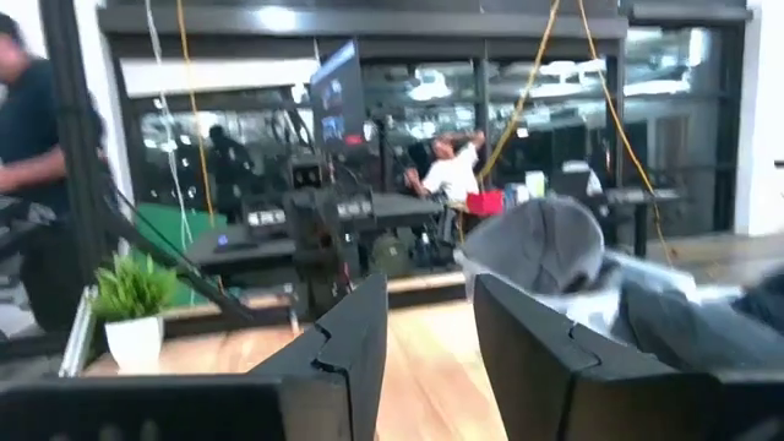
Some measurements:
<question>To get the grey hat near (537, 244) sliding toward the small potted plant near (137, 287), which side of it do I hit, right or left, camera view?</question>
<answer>Right</answer>
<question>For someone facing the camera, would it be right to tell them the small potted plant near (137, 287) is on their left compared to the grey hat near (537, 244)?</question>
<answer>No</answer>
